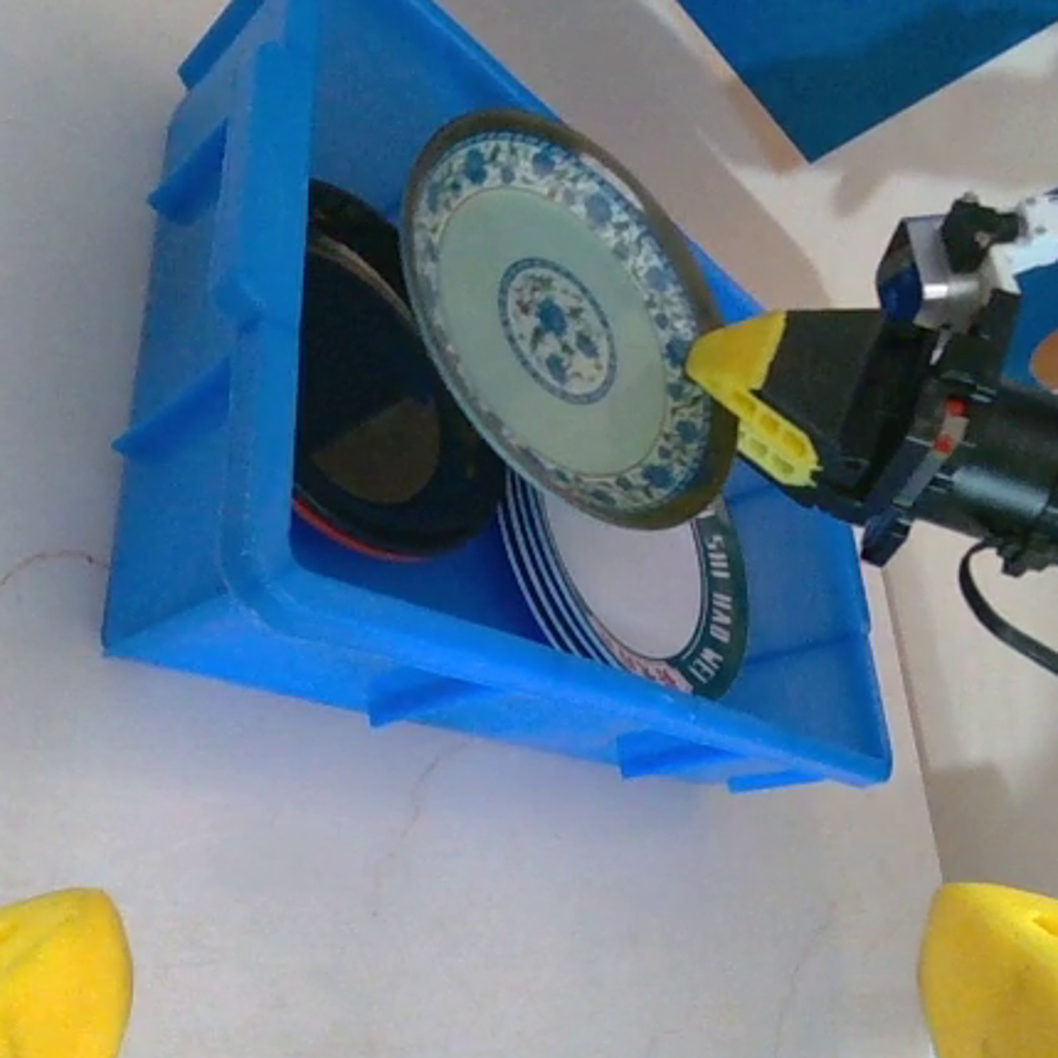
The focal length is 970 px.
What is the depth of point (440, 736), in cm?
37.5
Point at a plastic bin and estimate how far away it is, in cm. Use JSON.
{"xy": [200, 447], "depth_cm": 25.7}
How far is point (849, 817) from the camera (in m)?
0.639
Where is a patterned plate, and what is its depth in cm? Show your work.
Location: (563, 299)
Edges: (467, 116), (671, 524)
Size in the image = √((671 - 467)² + (524 - 116)²) = 456 px
Physical size ≈ 14.8 cm
Distance = focal length × physical size / size in the image = 970 × 14.8 / 456 = 31.5 cm
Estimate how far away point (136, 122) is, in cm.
34.7
